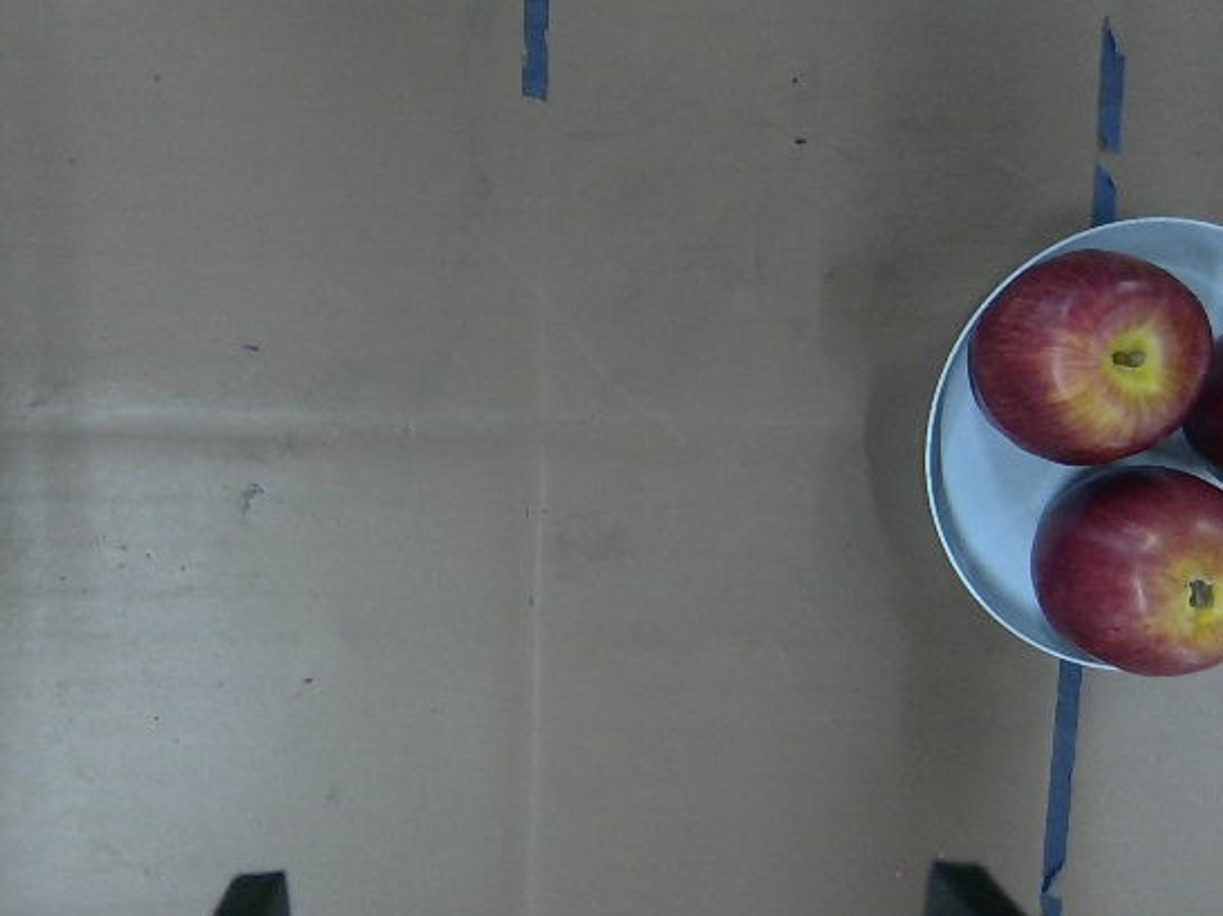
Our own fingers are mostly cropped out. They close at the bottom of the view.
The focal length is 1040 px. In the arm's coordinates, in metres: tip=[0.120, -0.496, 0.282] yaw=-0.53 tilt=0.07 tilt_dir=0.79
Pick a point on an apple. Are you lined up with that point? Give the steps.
Apple: pixel (1089, 350)
Where the gripper would land: (544, 624)
Gap right in the picture: about 0.190 m
Gap up in the picture: about 0.102 m
Picture right, in the arm's axes = (cos(yaw), sin(yaw)) = (cos(-0.53), sin(-0.53)) = (0.863, -0.506)
Picture up, in the arm's axes = (-sin(yaw), cos(yaw)) = (0.506, 0.863)
Move = gap right * picture right + gap up * picture up = 0.190 * (0.863, -0.506) + 0.102 * (0.506, 0.863) = (0.216, -0.008) m
Target = tip + move = (0.120, -0.496) + (0.216, -0.008) = (0.336, -0.504) m
Length of the move = sqrt(0.216^2 + (-0.008)^2) = 0.216 m
Lined up (within 0.02 m)? 0.216 >= 0.02, so no
